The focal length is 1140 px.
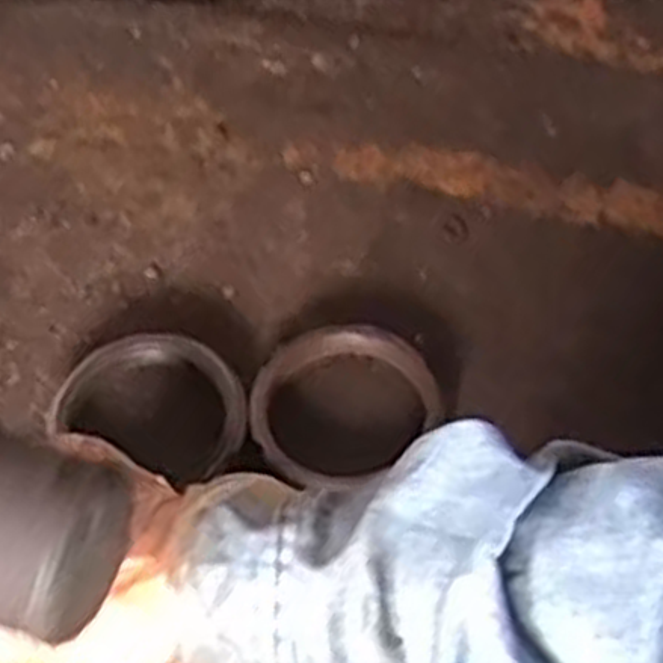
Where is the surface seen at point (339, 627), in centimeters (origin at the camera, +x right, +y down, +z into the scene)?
(0.2, 9.1, 36.8)

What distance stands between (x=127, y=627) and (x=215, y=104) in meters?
0.863

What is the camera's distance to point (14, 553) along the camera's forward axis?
33.1cm

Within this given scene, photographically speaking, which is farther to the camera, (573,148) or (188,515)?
(573,148)

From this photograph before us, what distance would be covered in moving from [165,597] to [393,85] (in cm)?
85.8

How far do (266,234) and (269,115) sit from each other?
16.9 centimetres

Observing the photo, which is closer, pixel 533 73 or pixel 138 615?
pixel 138 615

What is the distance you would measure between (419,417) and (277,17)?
538 mm

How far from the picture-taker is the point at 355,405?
0.943 meters

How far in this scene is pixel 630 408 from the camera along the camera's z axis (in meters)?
0.926

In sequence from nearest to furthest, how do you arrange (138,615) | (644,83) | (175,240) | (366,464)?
1. (138,615)
2. (366,464)
3. (175,240)
4. (644,83)

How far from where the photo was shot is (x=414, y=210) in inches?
42.33

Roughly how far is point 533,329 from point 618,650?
0.698m

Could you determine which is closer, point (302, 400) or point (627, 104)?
point (302, 400)

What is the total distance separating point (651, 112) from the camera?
1.137m

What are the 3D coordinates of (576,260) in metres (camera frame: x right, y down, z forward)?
(0.216, -0.064, 1.029)

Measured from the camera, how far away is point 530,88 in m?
1.168

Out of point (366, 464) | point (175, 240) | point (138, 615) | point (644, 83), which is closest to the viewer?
point (138, 615)

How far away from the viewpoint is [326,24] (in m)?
1.248

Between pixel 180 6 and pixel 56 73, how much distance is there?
0.537 feet

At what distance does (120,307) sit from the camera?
3.339ft

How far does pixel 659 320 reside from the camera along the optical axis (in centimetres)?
100.4

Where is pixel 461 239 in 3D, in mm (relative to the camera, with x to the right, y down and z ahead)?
(118, -85, 1053)
